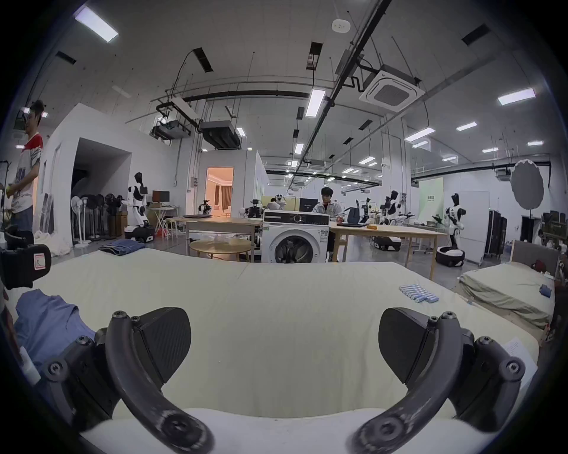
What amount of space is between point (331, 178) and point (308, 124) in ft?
10.004

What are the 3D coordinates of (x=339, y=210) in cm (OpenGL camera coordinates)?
(95.3, 28.1, -276.4)

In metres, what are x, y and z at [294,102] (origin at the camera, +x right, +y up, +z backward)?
(0.442, 5.074, -5.613)

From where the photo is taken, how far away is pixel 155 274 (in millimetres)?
595

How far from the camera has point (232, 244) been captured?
1.908 m

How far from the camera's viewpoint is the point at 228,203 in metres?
6.715

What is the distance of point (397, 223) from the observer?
3.760 meters

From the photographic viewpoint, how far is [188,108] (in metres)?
3.233

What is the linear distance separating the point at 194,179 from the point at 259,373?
22.567 feet

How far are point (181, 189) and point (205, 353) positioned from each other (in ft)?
21.120

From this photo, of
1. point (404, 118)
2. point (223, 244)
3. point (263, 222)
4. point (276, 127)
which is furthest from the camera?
point (276, 127)

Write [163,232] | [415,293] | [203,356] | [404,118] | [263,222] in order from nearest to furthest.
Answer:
[203,356] < [415,293] < [263,222] < [163,232] < [404,118]

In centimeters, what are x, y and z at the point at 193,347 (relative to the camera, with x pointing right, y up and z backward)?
(-20.9, -27.9, -28.6)

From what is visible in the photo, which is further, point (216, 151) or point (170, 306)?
point (216, 151)

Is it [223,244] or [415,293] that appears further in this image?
[223,244]

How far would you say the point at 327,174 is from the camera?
8712 millimetres

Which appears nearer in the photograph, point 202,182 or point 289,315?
point 289,315

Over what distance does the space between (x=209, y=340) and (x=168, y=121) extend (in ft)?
21.070

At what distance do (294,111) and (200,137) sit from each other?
13.811 ft

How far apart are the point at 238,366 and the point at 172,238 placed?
14.524 feet

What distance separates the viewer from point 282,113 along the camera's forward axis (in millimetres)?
6525

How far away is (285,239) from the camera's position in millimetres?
1496

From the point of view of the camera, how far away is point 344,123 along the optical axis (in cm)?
683.2
